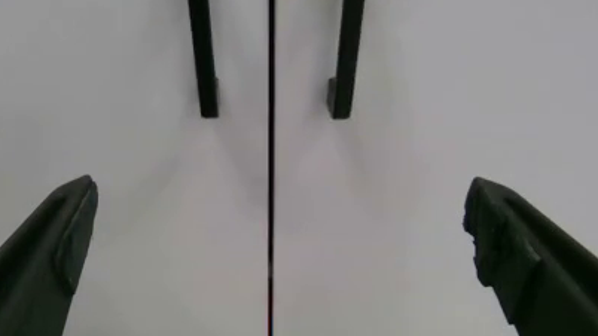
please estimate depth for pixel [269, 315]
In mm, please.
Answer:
Approx. 421 millimeters.
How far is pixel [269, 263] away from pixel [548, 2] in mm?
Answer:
Approx. 249 millimeters.
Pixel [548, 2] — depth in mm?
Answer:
Approx. 278 millimeters.
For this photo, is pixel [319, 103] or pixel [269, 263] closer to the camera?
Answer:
Pixel [319, 103].
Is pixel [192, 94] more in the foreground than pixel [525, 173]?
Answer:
Yes.
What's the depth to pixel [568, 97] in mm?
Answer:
Approx. 312 millimeters.
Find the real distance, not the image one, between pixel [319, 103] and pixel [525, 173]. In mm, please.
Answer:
Approx. 152 millimeters.
